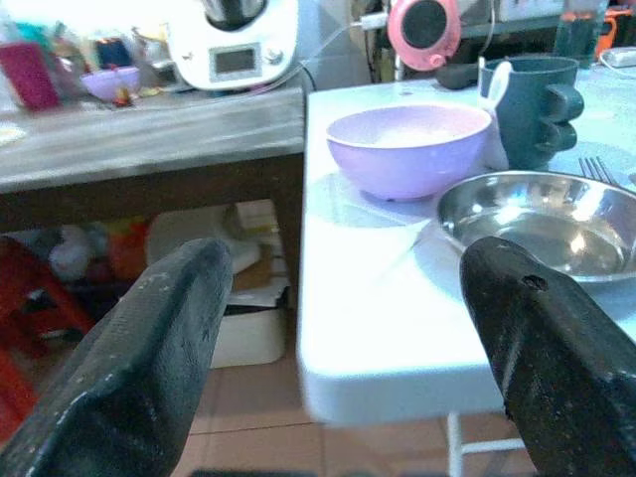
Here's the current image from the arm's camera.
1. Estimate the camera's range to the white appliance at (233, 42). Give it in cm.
87.5
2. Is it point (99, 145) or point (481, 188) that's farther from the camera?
point (99, 145)
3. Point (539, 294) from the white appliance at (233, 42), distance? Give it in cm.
94.2
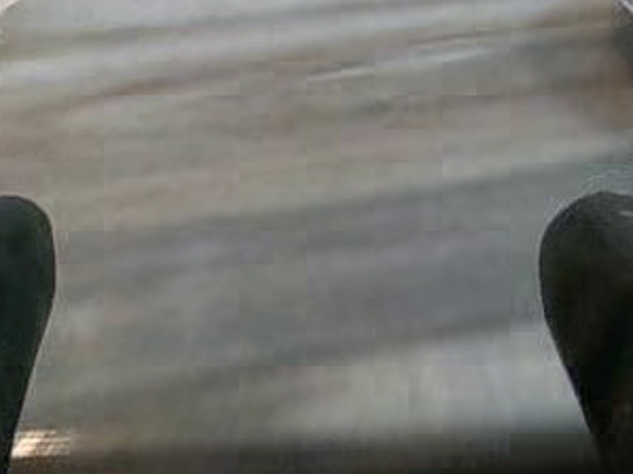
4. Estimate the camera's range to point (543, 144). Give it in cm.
25.5
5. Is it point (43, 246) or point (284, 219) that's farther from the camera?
point (284, 219)
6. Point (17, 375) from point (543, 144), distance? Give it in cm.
19.5
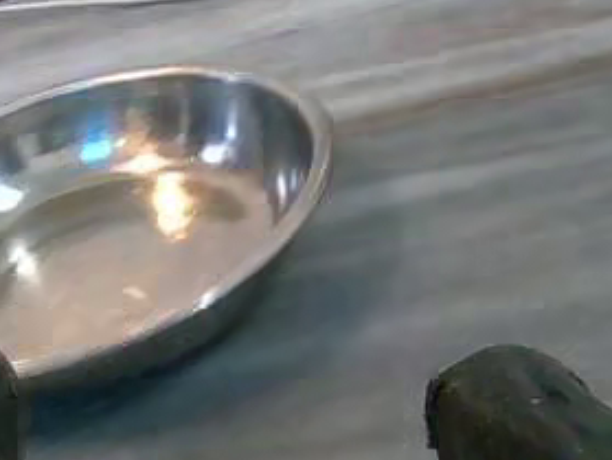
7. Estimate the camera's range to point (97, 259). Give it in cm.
24.1
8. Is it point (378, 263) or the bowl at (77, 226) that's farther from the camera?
bowl at (77, 226)
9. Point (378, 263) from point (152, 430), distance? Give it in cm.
7.0
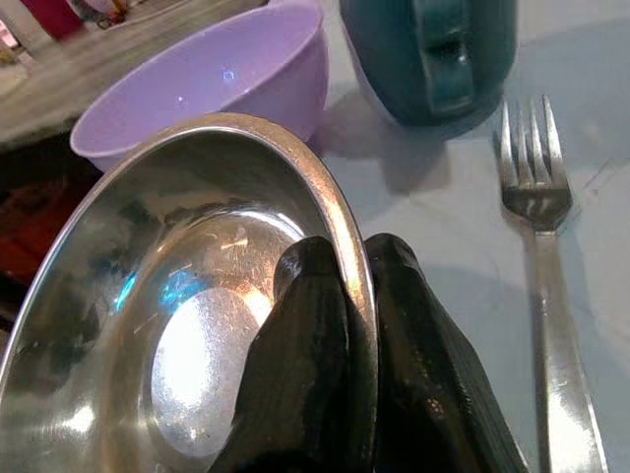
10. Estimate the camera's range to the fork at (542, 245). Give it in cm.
13.7
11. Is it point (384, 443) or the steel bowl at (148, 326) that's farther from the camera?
steel bowl at (148, 326)
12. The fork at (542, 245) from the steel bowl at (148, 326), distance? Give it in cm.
14.8
